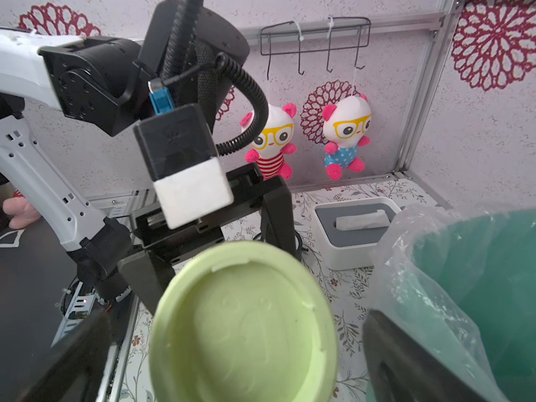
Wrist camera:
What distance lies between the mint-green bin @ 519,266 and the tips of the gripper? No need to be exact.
0.34 meters
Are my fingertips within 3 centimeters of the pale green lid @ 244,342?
yes
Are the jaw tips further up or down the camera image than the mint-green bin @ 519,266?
down
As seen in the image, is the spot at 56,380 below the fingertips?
yes
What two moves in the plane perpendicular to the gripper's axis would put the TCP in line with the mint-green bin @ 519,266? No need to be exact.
0.29 meters to the right, 0.11 meters down
